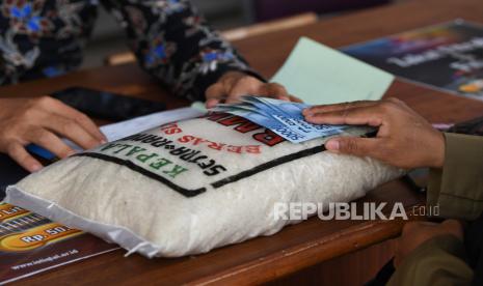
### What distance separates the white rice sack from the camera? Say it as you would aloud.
One hundred eleven centimetres.

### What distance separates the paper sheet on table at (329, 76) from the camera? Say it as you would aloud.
One hundred fifty-four centimetres.

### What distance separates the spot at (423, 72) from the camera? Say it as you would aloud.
One hundred sixty-three centimetres.

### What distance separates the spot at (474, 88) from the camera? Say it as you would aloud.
One hundred fifty-six centimetres.

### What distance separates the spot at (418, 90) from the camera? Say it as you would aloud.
One hundred fifty-five centimetres.

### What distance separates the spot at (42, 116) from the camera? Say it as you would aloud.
One hundred thirty-seven centimetres.

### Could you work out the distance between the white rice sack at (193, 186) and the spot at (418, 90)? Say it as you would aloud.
Fifty-two centimetres.

